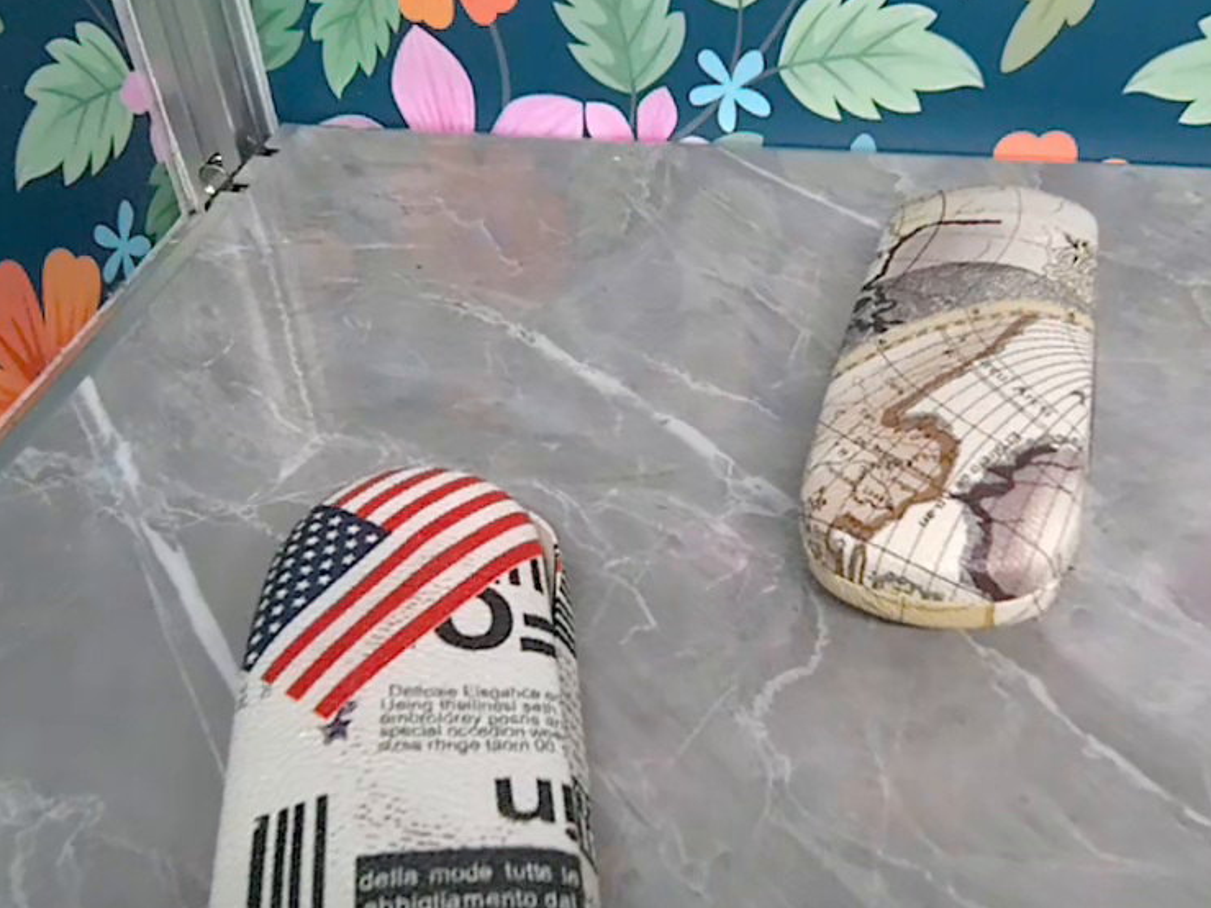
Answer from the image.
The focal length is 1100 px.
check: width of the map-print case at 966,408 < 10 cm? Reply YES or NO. YES
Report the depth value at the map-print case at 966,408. That's 24.0 cm.
